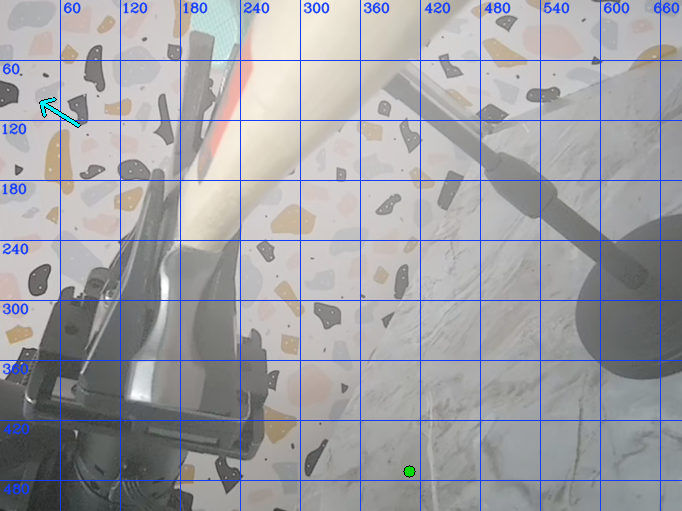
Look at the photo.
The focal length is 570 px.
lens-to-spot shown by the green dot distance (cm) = 55.1
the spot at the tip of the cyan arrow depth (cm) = 66.8
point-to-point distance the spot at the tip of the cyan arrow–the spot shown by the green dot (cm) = 58.3
